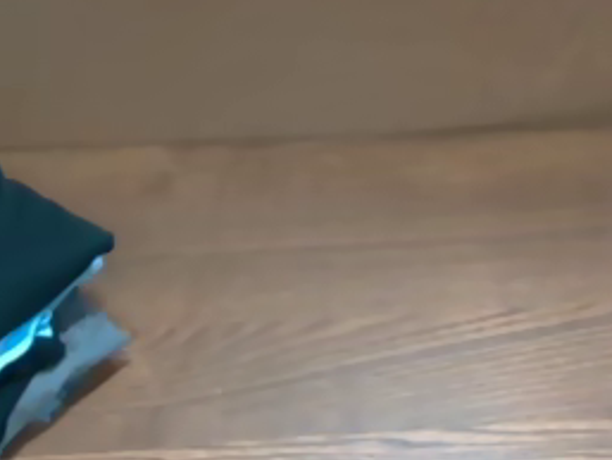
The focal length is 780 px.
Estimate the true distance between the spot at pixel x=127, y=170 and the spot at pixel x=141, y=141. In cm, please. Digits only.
4

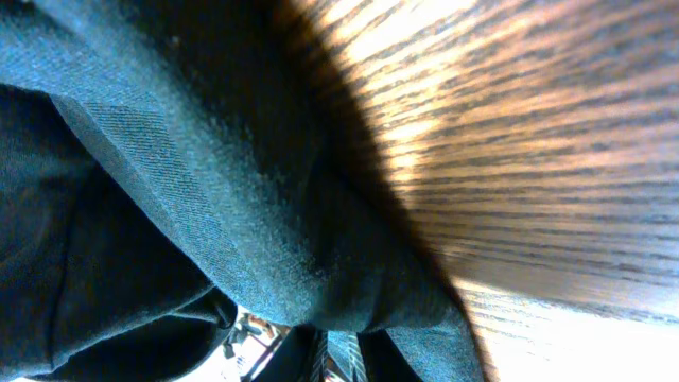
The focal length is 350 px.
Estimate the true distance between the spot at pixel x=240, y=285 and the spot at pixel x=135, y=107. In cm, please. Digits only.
5

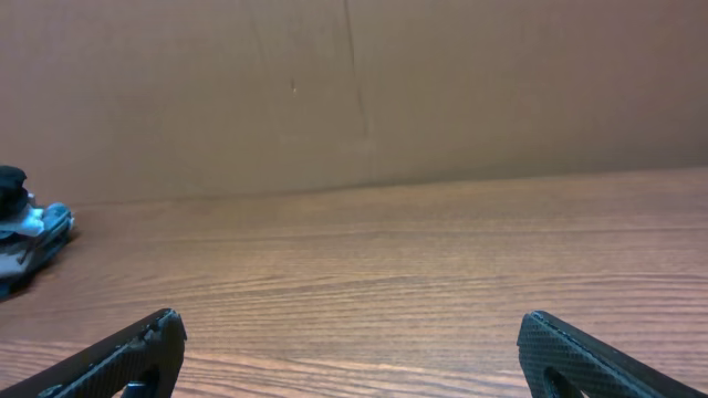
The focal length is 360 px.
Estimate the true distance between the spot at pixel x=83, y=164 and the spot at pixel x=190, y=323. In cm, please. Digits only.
55

